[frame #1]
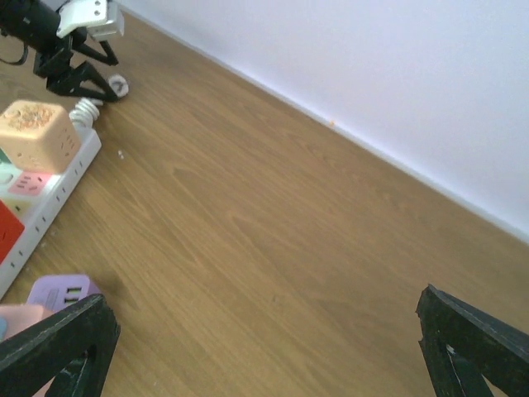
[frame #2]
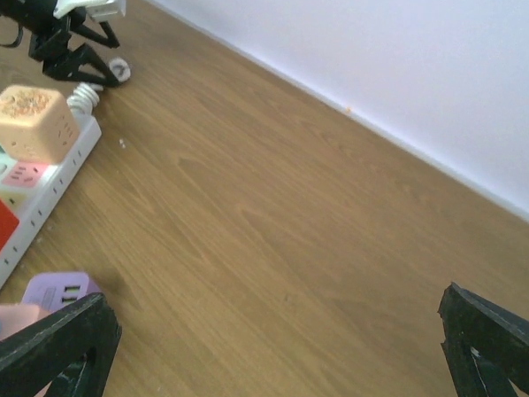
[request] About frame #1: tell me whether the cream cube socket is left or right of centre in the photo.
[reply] left
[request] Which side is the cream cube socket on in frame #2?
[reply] left
